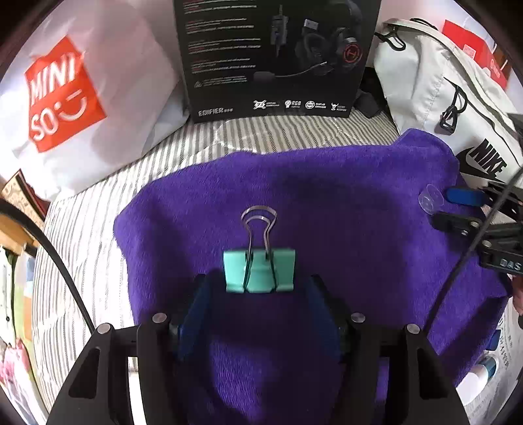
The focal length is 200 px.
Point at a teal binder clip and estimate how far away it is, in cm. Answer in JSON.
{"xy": [251, 270], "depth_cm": 11.4}
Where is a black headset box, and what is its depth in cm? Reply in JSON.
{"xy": [253, 58], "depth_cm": 14.9}
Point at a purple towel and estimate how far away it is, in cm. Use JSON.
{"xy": [353, 220], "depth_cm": 14.6}
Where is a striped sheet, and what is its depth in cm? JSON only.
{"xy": [97, 263], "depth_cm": 13.1}
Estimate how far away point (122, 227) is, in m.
0.112
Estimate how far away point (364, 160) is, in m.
0.145
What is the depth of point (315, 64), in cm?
16.0
